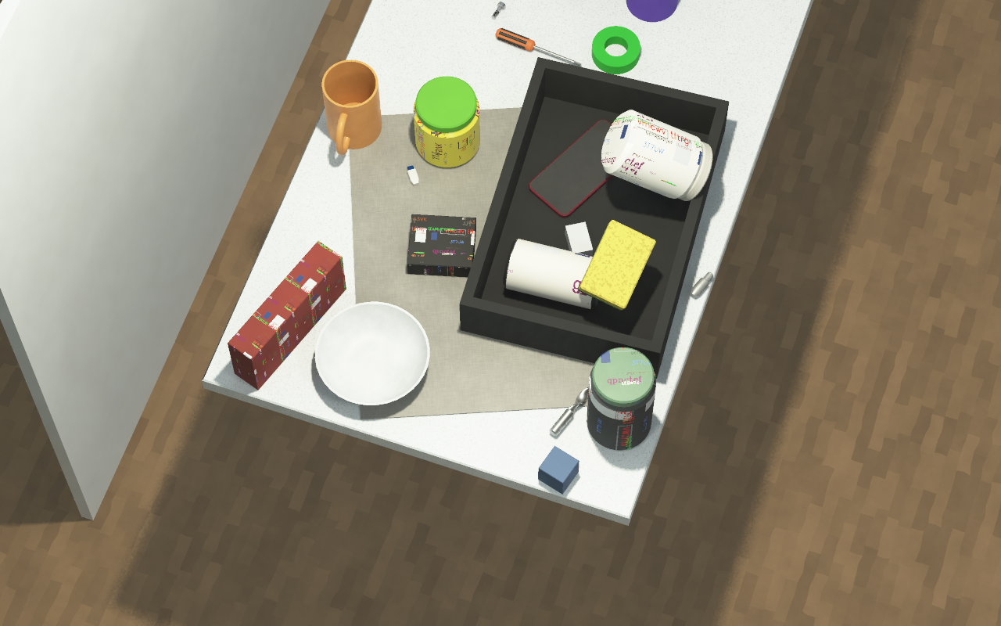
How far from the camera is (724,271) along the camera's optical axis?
399.1 cm

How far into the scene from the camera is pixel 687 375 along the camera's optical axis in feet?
12.827

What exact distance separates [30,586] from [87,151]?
31.83 inches

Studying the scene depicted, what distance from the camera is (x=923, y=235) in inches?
158.24

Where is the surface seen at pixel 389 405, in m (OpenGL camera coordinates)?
(-0.140, -0.117, -3.155)

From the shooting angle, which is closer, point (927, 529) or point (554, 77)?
point (554, 77)

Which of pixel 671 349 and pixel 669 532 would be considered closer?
pixel 671 349

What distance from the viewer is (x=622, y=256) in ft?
10.294

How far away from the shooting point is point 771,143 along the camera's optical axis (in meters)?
4.098

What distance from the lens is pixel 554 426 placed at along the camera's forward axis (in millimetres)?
3129

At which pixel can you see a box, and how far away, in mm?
[441,245], 3226 mm

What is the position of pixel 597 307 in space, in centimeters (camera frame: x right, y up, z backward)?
(12.5, 0.8, -321.4)

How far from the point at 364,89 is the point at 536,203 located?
278 millimetres

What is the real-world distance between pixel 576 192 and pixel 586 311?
6.80 inches

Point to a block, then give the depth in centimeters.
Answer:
(558, 469), 307.8 centimeters

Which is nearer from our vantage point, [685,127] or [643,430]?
[643,430]

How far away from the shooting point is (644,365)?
3.022 m

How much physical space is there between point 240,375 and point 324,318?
134mm

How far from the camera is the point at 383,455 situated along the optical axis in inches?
151.57
